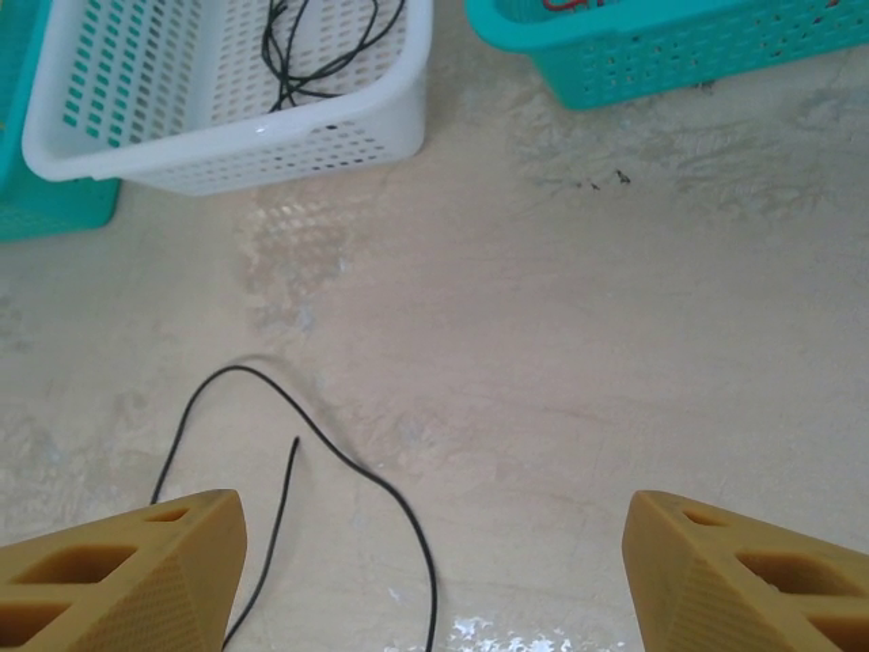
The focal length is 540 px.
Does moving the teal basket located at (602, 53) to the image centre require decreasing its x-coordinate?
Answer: yes
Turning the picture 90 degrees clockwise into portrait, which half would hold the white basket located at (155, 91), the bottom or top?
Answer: top
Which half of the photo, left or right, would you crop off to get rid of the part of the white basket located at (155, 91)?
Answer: left
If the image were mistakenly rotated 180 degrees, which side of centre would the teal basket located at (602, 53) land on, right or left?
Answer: left
